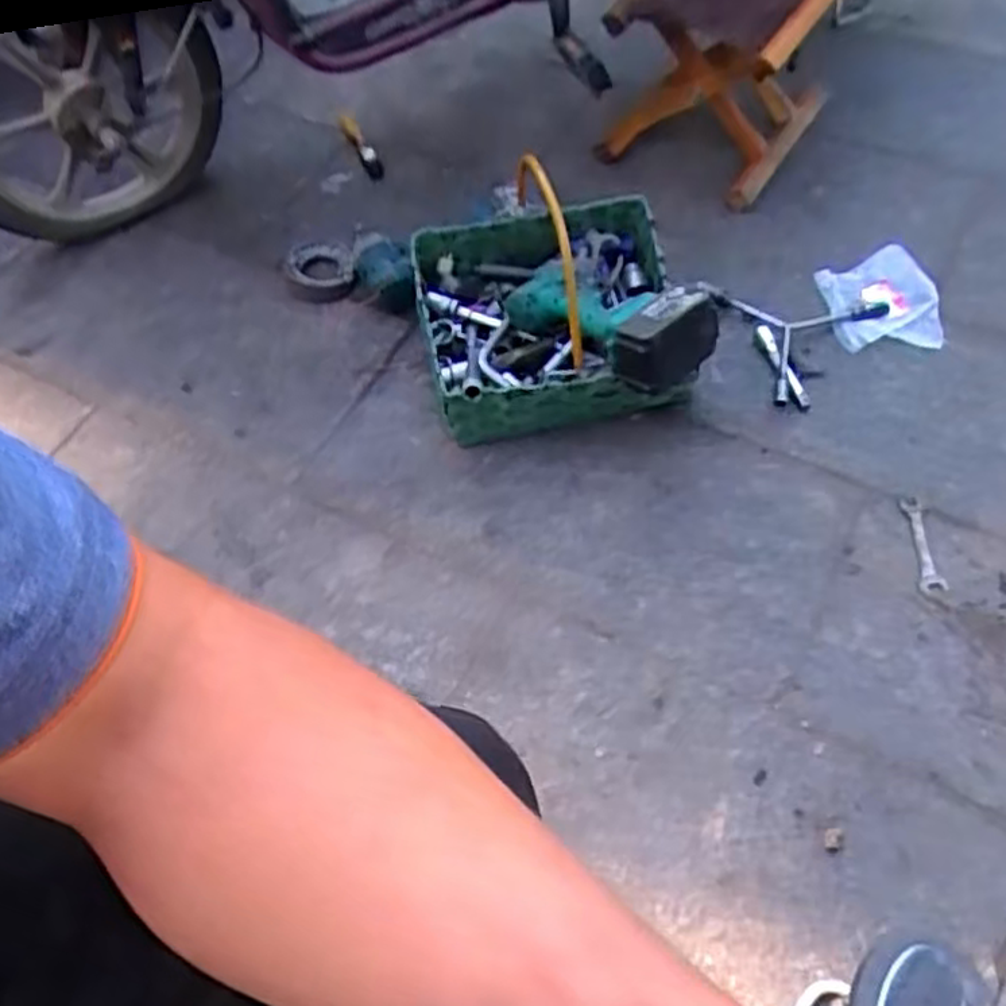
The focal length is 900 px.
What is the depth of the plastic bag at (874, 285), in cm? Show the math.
Opposite edges: (889, 244), (928, 349)
Actual span across the line of sight ≈ 14.7 cm
Apparent span = √((928 - 889)² + (349 - 244)²) = 112 px
Distance from the camera = focal length × actual span / apparent span = 900 × 14.7 / 112 = 118.1 cm
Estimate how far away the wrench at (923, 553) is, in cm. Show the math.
Opposite edges: (904, 497), (936, 595)
Actual span across the line of sight ≈ 11.1 cm
Apparent span = √((936 - 904)² + (595 - 497)²) = 103 px
Distance from the camera = focal length × actual span / apparent span = 900 × 11.1 / 103 = 97.0 cm
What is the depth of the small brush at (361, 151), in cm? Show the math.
Opposite edges: (342, 114), (381, 179)
Actual span across the line of sight ≈ 11.7 cm
Apparent span = √((381 - 342)² + (179 - 114)²) = 76 px
Distance from the camera = focal length × actual span / apparent span = 900 × 11.7 / 76 = 138.6 cm
